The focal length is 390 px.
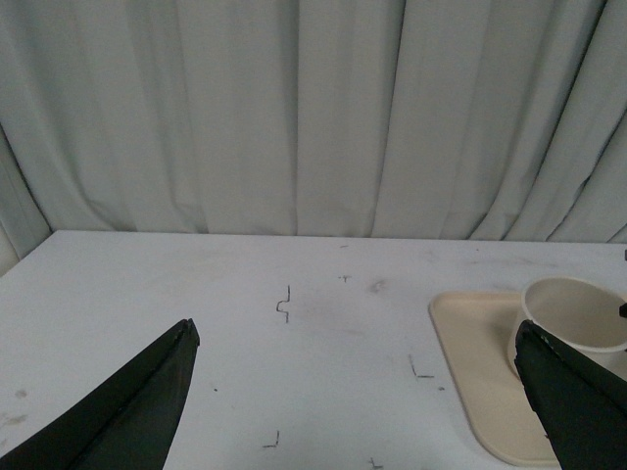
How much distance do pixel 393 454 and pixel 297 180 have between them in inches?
14.17

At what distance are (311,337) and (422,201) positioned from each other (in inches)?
10.51

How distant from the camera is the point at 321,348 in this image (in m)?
0.430

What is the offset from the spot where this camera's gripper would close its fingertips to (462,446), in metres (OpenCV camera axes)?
(0.119, 0.156, 0.231)

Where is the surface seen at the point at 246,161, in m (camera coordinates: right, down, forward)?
(-0.091, -0.108, 0.532)

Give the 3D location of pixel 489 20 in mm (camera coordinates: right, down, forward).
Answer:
(200, -251, 440)

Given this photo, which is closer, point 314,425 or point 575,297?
point 314,425

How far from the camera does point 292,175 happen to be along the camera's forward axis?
1.802 feet

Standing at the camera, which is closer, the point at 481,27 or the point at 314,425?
the point at 314,425

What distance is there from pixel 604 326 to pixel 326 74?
39.5 centimetres

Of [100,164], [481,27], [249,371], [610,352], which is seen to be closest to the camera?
[610,352]

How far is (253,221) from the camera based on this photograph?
0.606 metres

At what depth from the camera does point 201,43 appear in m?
0.446

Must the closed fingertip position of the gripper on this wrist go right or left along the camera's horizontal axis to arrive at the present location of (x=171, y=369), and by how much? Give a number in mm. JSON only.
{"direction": "left", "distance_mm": 40}

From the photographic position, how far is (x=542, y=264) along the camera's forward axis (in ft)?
1.889

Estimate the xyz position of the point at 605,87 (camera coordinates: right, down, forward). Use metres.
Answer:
(0.353, -0.185, 0.467)

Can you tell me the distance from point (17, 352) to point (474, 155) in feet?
1.981

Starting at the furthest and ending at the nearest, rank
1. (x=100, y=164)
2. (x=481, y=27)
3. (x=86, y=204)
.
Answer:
1. (x=86, y=204)
2. (x=100, y=164)
3. (x=481, y=27)

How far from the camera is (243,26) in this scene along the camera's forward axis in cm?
43.8

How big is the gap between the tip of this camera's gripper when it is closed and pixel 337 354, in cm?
33.5

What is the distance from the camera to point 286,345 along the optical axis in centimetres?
43.2

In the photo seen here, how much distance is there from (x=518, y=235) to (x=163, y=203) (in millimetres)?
556

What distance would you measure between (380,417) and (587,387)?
1.017 ft

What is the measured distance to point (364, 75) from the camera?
0.464 metres

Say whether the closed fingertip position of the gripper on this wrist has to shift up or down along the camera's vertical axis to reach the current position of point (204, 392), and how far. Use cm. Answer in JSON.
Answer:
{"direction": "down", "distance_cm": 12.6}

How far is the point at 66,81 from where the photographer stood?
0.486 m

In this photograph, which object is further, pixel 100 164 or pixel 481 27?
pixel 100 164
